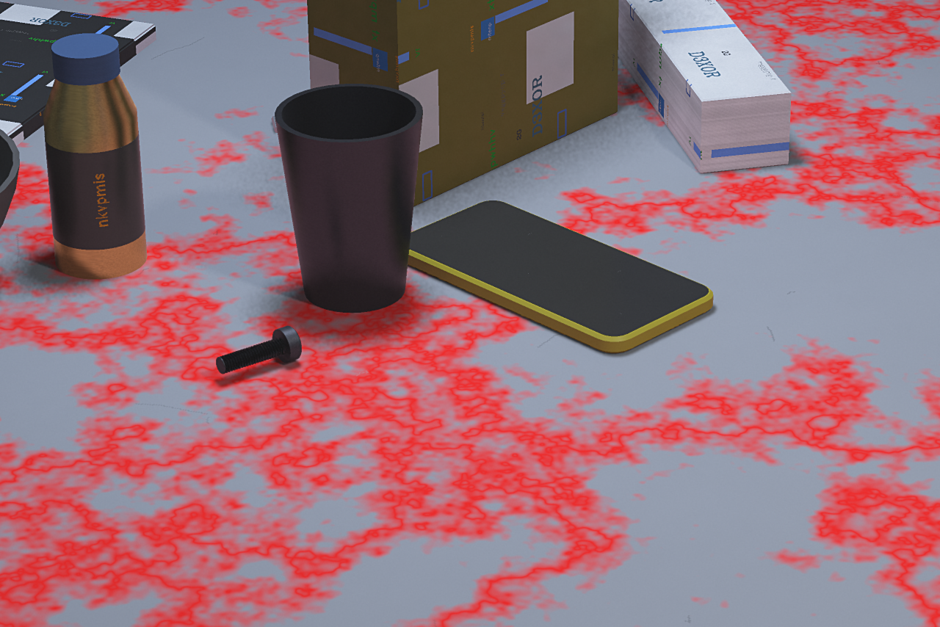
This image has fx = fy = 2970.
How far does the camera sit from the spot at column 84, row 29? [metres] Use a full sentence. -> The spot at column 84, row 29 lies at roughly 1.61 m from the camera.
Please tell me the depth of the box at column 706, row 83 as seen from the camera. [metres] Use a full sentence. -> The estimated depth of the box at column 706, row 83 from the camera is 1.46 m.
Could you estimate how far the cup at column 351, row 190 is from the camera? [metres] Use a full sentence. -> The distance from the camera to the cup at column 351, row 190 comes out to 1.29 m.
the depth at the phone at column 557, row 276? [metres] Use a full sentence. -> Looking through the camera, the phone at column 557, row 276 is about 1.34 m away.
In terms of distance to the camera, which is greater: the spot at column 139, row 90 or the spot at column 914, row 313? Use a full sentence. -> Checking the spot at column 139, row 90 against the spot at column 914, row 313, the farther from the camera turns out to be the spot at column 139, row 90.
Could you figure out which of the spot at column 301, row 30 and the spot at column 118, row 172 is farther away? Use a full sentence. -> Between the spot at column 301, row 30 and the spot at column 118, row 172, the more distant from the lens is the spot at column 301, row 30.
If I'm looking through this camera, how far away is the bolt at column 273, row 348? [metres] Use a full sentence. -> The range from the camera to the bolt at column 273, row 348 is 1.28 m.
